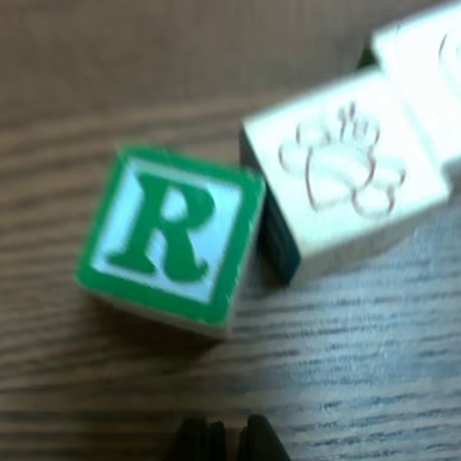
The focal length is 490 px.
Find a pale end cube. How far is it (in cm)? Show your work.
Pixel: (335, 147)
Edge pixels: (268, 203), (421, 141)
Size in pixels = √((421 - 268)² + (203 - 141)²) = 165 px
Actual size ≈ 3.1 cm
Depth = focal length · actual size / size in pixels = 490 · 3.1 / 165 = 9.2 cm
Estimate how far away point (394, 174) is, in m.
0.09
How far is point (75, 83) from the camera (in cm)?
13.3
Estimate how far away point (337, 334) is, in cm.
11.4
